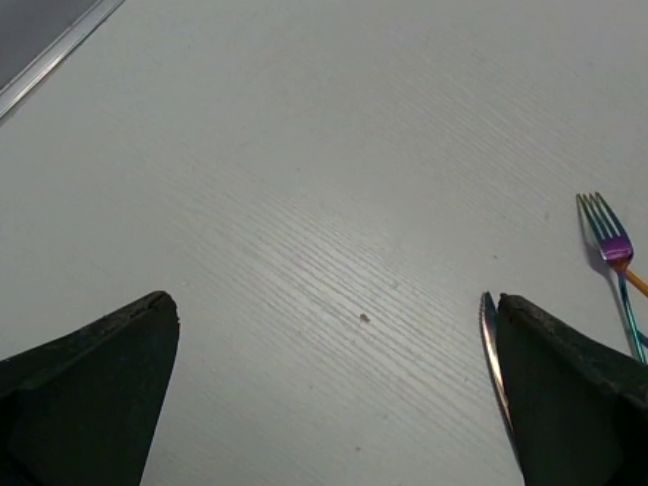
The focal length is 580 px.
camera-to-pixel (207, 348) distance:
349 mm
pixel (212, 470) camera range:
333 mm
depth separation pixel (155, 482) to pixel (541, 219):
73 mm
pixel (290, 403) camera range:
348 mm
